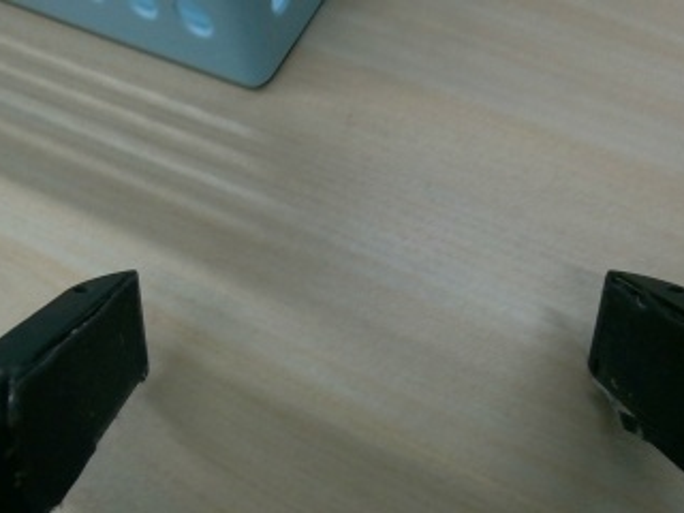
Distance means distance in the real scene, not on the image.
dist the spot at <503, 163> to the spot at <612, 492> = 74 mm
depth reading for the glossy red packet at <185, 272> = Not in frame
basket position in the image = <225, 37>
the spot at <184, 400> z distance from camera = 96 mm
